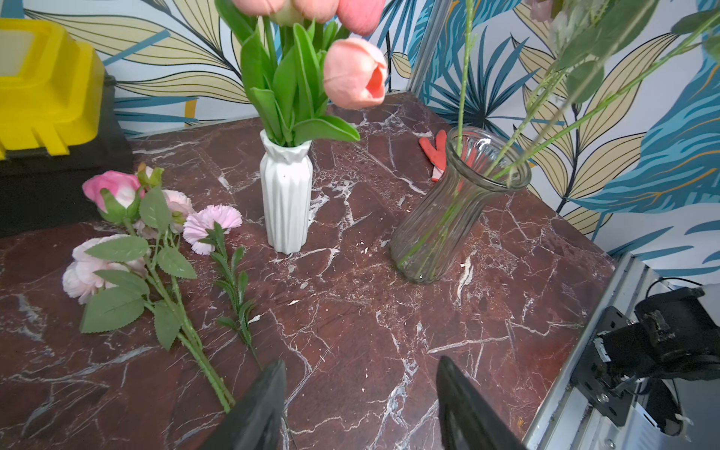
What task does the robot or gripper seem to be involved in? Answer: It seems to be arranging artificial-looking flowers in vases.
Tell me whether the white ribbed vase seen at (286, 203) is left or right of the end effector. Answer: left
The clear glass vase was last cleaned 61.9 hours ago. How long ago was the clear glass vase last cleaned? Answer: 61.9 hours ago
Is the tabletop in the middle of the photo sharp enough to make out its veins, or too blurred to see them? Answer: Sharp enough
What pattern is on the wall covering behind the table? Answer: It has large leaves in blue-teal and yellowish tones on a white background.
How far off is the white ribbed vase seen at (286, 203) from whoever took this picture (centimetres)? Answer: 30.8 cm
